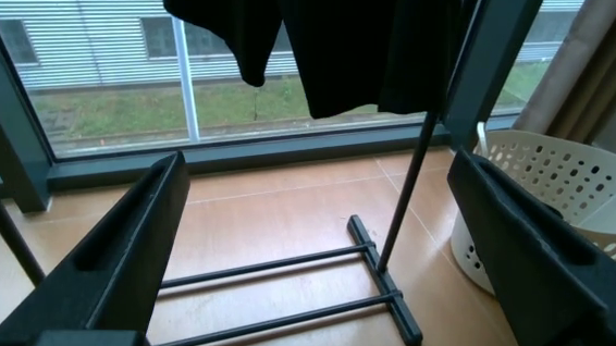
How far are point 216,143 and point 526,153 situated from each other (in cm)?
98.7

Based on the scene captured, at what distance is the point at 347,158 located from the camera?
1.379 m

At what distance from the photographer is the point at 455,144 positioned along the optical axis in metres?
1.455

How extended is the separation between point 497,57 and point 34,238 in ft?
5.081

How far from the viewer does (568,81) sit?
119.7cm

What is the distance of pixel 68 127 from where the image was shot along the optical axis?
3.567ft

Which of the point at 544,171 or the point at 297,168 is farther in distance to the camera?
the point at 297,168

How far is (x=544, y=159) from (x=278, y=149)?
823mm

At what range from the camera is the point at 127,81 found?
3.474ft

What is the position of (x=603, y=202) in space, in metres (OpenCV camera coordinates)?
(0.790, 0.081, 0.974)

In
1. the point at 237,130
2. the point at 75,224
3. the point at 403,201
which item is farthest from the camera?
the point at 237,130

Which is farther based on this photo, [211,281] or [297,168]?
[297,168]

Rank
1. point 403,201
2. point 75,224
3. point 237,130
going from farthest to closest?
point 237,130 → point 75,224 → point 403,201

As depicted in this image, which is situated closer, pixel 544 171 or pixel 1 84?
pixel 1 84

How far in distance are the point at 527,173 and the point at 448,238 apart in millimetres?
299

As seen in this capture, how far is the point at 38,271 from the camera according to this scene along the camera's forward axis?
61.7 cm

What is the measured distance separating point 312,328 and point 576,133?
3.918 ft

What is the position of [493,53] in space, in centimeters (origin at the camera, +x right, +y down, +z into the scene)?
(63.5, -40.9, 124.3)

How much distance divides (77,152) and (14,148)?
9.30 inches

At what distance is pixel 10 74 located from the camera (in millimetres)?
929

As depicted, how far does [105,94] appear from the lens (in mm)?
1059

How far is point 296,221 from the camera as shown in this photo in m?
1.113

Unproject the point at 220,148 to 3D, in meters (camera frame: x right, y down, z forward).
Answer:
(-0.312, -0.087, 1.255)
